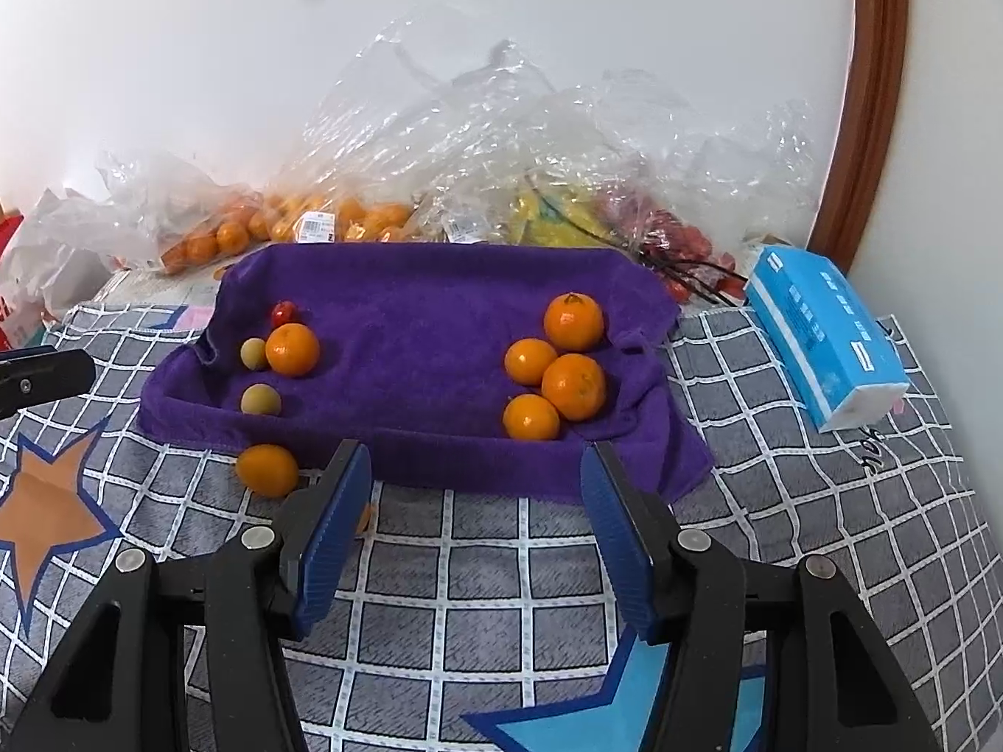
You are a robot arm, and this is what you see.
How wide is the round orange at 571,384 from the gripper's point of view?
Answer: About 1.6 in.
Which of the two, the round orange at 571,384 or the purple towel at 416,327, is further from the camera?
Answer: Looks like the purple towel.
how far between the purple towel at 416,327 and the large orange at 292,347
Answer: Straight line: 3.9 in.
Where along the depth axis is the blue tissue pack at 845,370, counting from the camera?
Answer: About 9.2 in.
